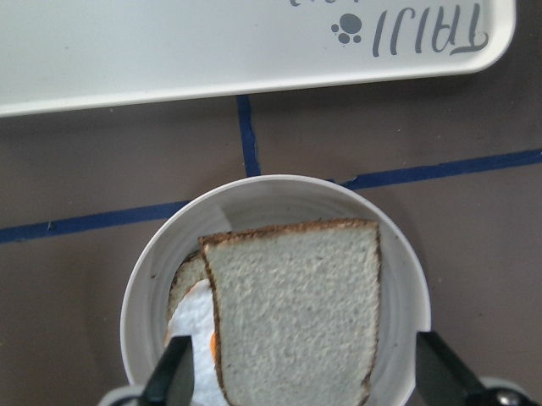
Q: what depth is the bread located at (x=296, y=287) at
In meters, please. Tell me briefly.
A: Looks like 0.233 m.
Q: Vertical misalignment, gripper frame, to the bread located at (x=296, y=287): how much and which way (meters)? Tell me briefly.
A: A correction of 0.002 m up.
